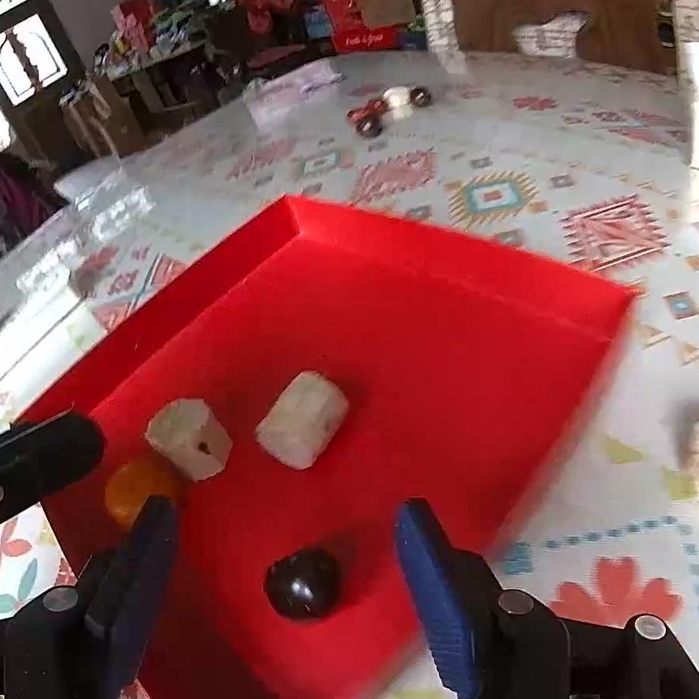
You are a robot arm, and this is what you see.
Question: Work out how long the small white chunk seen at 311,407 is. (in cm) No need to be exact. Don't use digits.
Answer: Four centimetres

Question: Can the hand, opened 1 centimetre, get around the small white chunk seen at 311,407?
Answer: No

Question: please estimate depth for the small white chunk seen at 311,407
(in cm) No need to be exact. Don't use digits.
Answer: Nineteen centimetres

